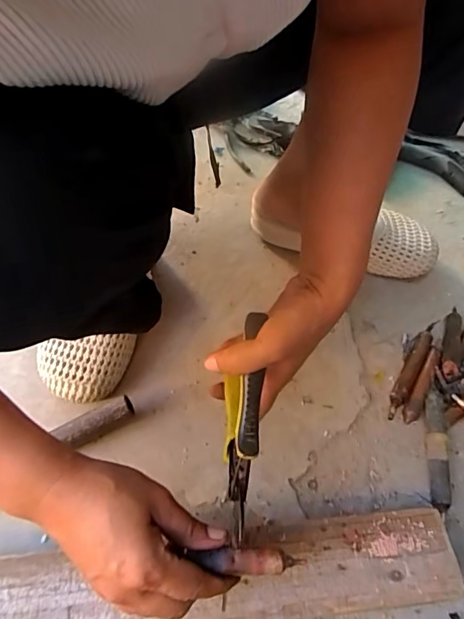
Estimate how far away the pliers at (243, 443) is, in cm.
36.1
